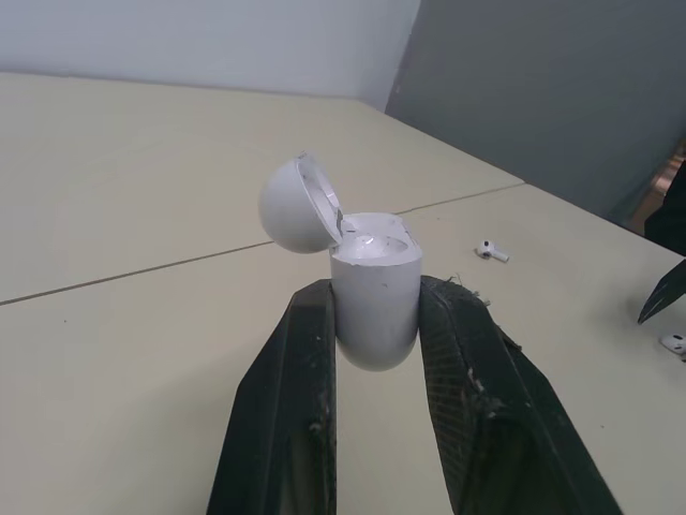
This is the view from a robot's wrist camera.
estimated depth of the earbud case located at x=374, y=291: 3.3 in
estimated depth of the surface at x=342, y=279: 3.4 in
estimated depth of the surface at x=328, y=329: 2.9 in
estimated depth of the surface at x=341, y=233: 3.8 in
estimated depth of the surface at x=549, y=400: 2.4 in
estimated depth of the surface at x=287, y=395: 2.4 in
